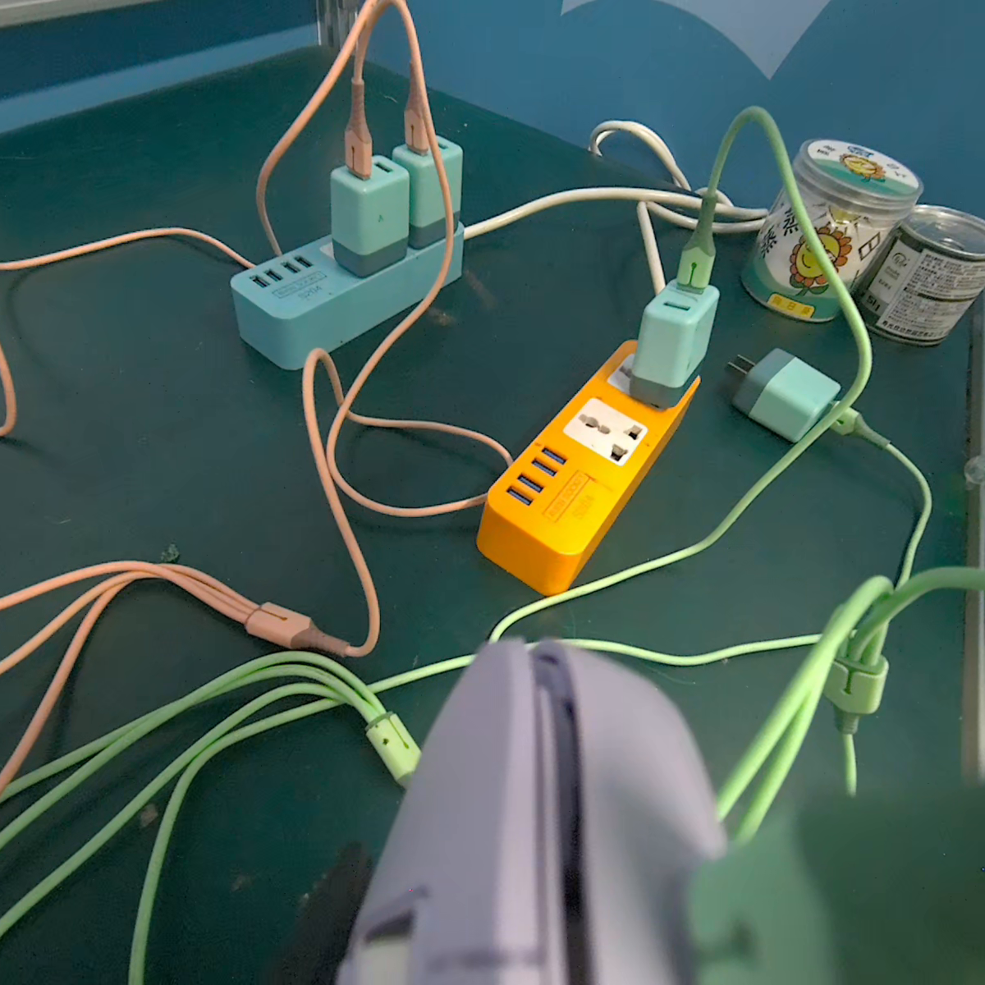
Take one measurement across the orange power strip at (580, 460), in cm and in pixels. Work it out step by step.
Physical size ≈ 5.0 cm
Edges: (541, 434), (632, 495)
Apparent size = √((632 - 541)² + (495 - 434)²) = 110 px
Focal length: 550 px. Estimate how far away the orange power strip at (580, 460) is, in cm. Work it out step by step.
Distance from the camera = focal length · physical size / apparent size = 550 · 5.0 / 110 = 25.0 cm
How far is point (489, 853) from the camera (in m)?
0.068
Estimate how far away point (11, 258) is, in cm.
32.8
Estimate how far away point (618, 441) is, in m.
0.270
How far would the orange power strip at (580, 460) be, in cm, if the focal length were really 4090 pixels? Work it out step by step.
Distance from the camera = focal length · physical size / apparent size = 4090 · 5.0 / 110 = 185.9 cm
